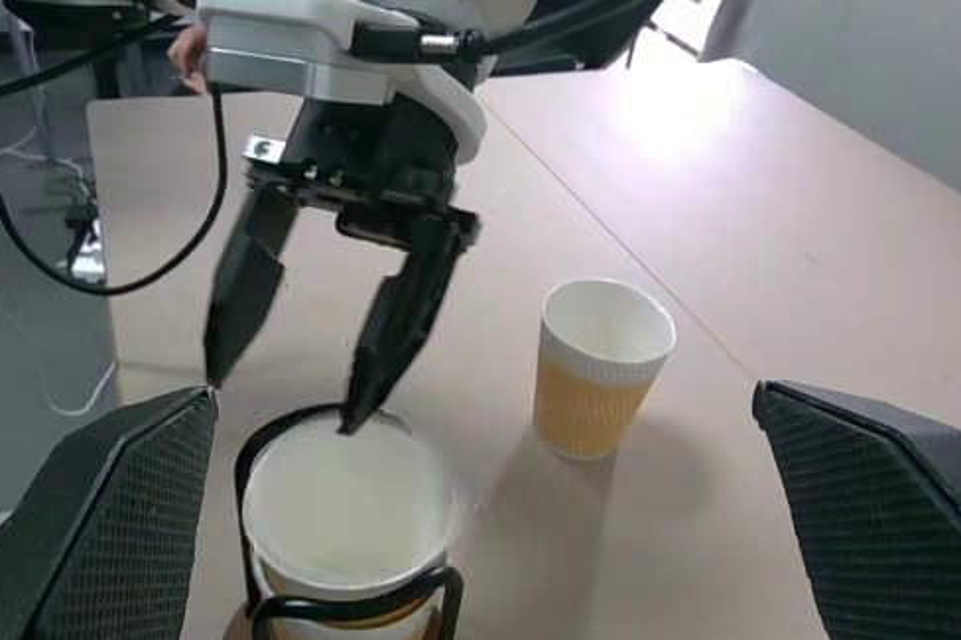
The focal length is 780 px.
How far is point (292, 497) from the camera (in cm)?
26.6
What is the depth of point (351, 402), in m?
0.276
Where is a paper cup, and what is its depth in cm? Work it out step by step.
Position in the image: (611, 314)
Endpoints: (598, 457), (612, 282)
Size in the image = sqrt((612 - 598)^2 + (457 - 282)^2) = 176 px
Physical size ≈ 9.9 cm
Depth = focal length * physical size / size in the image = 780 * 9.9 / 176 = 43.9 cm
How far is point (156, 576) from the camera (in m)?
0.081
